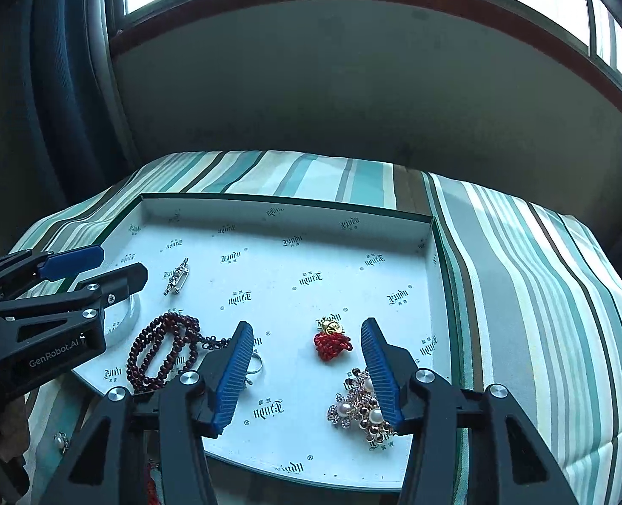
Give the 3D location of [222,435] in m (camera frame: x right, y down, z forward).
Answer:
(-0.054, 0.112, 0.124)

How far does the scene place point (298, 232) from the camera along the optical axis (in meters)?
0.253

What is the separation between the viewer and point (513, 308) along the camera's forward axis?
18.3cm

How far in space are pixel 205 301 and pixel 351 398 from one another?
136 millimetres

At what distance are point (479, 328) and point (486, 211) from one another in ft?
0.733

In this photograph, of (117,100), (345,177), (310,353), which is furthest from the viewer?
(117,100)

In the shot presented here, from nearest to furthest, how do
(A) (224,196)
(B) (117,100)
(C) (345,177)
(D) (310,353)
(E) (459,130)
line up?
(D) (310,353)
(A) (224,196)
(C) (345,177)
(E) (459,130)
(B) (117,100)

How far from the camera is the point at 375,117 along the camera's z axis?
1.850 feet

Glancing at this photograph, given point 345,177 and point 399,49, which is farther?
point 399,49

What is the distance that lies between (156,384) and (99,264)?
0.104 metres

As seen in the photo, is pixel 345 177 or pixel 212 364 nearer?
pixel 212 364

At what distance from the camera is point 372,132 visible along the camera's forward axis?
1.943ft

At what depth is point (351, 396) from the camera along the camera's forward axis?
0.442 ft

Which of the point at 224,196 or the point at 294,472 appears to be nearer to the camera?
the point at 294,472

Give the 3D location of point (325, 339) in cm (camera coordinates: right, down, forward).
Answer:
(0.9, 5.6, 16.3)

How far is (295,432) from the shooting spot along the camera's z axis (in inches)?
5.05

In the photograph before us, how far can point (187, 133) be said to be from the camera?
2.230ft

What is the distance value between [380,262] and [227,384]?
7.09 inches

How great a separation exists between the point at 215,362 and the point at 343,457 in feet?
0.339

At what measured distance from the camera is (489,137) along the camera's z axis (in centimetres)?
50.5

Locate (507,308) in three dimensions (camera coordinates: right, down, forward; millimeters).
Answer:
(181, 49, 184)

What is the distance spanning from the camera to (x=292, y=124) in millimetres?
620

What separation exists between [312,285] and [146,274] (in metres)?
0.127
